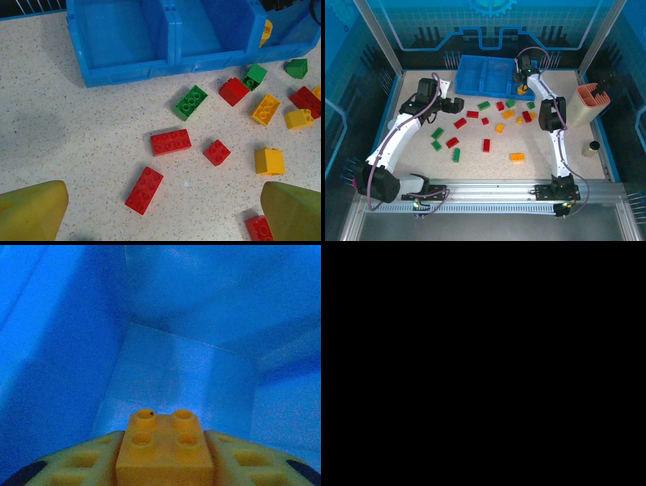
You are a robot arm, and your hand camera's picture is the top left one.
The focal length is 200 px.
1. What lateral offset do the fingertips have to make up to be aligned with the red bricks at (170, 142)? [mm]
Approximately 12mm to the right.
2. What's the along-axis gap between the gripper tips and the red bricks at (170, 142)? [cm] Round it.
20cm more.
